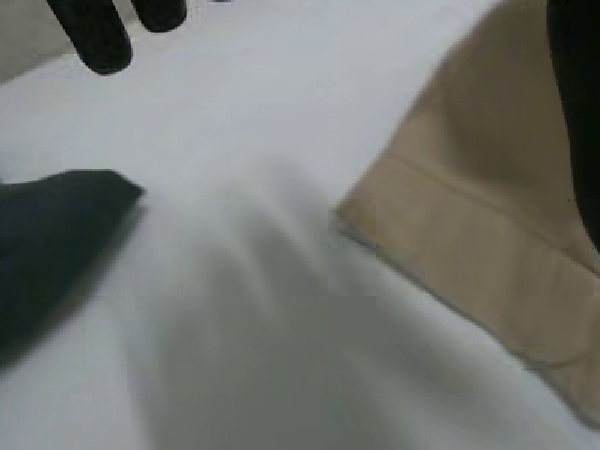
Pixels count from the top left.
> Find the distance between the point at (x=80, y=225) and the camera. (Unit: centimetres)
25.3
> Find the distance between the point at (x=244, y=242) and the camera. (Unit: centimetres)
24.9
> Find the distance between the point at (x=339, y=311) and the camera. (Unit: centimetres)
20.2
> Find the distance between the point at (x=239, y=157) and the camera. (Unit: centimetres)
30.7
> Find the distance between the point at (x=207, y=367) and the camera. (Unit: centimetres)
20.2
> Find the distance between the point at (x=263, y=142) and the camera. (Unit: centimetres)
31.2
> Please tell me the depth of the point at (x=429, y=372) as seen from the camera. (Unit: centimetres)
17.4
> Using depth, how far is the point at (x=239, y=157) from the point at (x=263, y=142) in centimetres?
1.6
